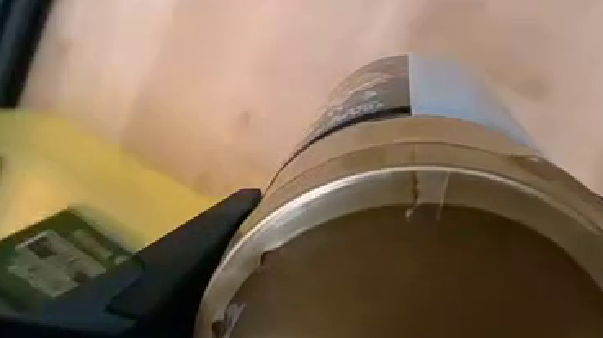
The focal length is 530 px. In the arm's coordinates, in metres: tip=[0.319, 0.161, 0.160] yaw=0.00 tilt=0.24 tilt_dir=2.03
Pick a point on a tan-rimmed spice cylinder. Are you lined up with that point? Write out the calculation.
Tan-rimmed spice cylinder: at (428, 271)
Going straight down, the gripper lands at: (407, 221)
Error right in the image ≈ 0.004 m
Error up in the image ≈ 0.008 m (as if seen from straight overhead; perspective puts the point's pixel below the landing spot)
Image right, in the arm's axes = (cos(yaw), sin(yaw)) = (cos(0.00), sin(0.00)) = (1.000, 0.000)
Image up, in the arm's axes = (-sin(yaw), cos(yaw)) = (0.000, 1.000)
Move = error right · image right + error up · image up = 0.004 · (1.000, 0.000) + 0.008 · (0.000, 1.000) = (0.004, 0.008) m
New position = tip + move = (0.319, 0.161) + (0.004, 0.008) = (0.323, 0.169) m
Length of the move = √(0.004² + 0.008²) = 0.009 m
Lined up (within 0.02 m)? 0.009 < 0.02, so yes
